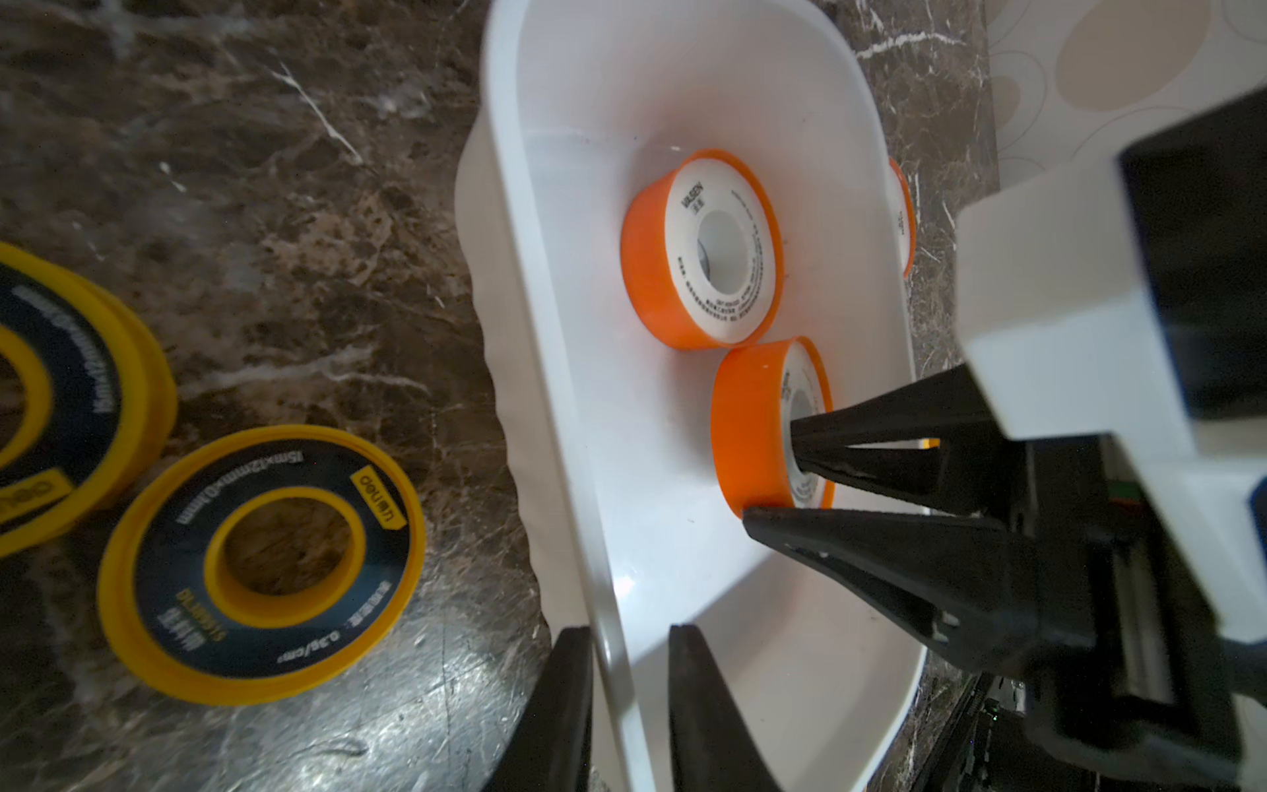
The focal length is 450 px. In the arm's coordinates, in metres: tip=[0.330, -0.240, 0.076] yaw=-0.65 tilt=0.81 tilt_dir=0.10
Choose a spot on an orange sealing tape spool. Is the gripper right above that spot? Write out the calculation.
Orange sealing tape spool: at (750, 433)
Spot straight below the gripper: (629, 646)
Offset right in the picture ~ 0.071 m
Offset up in the picture ~ 0.040 m
Picture right, in the arm's axes = (cos(yaw), sin(yaw)) = (cos(-0.65), sin(-0.65)) = (0.796, -0.605)
Picture up, in the arm's axes = (-sin(yaw), cos(yaw)) = (0.605, 0.796)
Move = offset right * picture right + offset up * picture up = 0.071 * (0.796, -0.605) + 0.040 * (0.605, 0.796) = (0.081, -0.011) m
Target = tip + move = (0.330, -0.240) + (0.081, -0.011) = (0.411, -0.251) m
Length of the move = sqrt(0.081**2 + (-0.011)**2) = 0.082 m
Lined up (within 0.02 m)? 0.082 >= 0.02, so no
